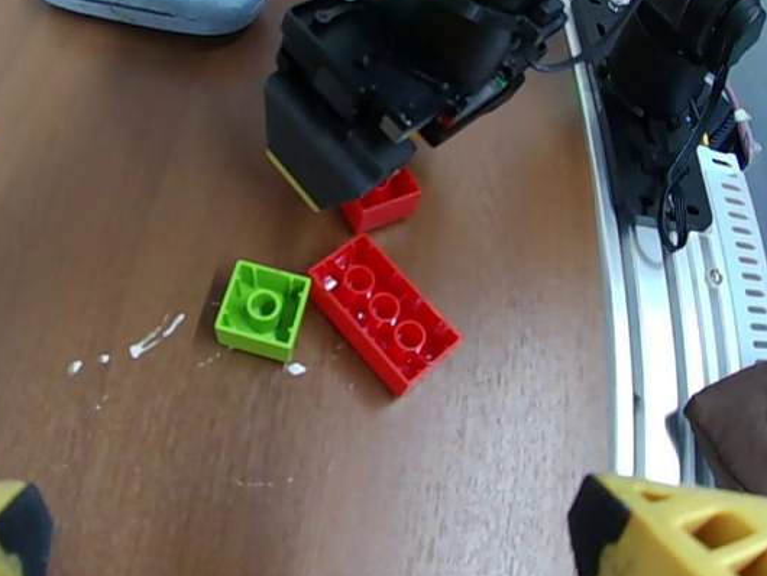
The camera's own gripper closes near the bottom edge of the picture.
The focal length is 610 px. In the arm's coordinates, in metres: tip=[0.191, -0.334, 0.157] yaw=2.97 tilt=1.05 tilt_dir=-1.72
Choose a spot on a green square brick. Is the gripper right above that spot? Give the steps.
Green square brick: pixel (262, 308)
Spot straight below the gripper: (308, 560)
Offset right in the image ≈ -0.019 m
Offset up in the image ≈ 0.104 m
Image right, in the arm's axes = (cos(yaw), sin(yaw)) = (cos(2.97), sin(2.97)) = (-0.985, 0.171)
Image up, in the arm's axes = (-sin(yaw), cos(yaw)) = (-0.171, -0.985)
Move = offset right × image right + offset up × image up = -0.019 × (-0.985, 0.171) + 0.104 × (-0.171, -0.985) = (0.001, -0.106) m
Target = tip + move = (0.191, -0.334) + (0.001, -0.106) = (0.192, -0.440) m
Distance to move = √(0.001² + (-0.106)²) = 0.106 m
Lined up (within 0.02 m)? 0.106 ≥ 0.02, so no
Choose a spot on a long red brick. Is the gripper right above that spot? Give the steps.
Long red brick: pixel (384, 313)
Spot straight below the gripper: (308, 560)
Offset right in the image ≈ 0.032 m
Offset up in the image ≈ 0.102 m
Image right, in the arm's axes = (cos(yaw), sin(yaw)) = (cos(2.97), sin(2.97)) = (-0.985, 0.171)
Image up, in the arm's axes = (-sin(yaw), cos(yaw)) = (-0.171, -0.985)
Move = offset right × image right + offset up × image up = 0.032 × (-0.985, 0.171) + 0.102 × (-0.171, -0.985) = (-0.049, -0.095) m
Target = tip + move = (0.191, -0.334) + (-0.049, -0.095) = (0.142, -0.429) m
Distance to move = √((-0.049)² + (-0.095)²) = 0.107 m
Lined up (within 0.02 m)? 0.107 ≥ 0.02, so no
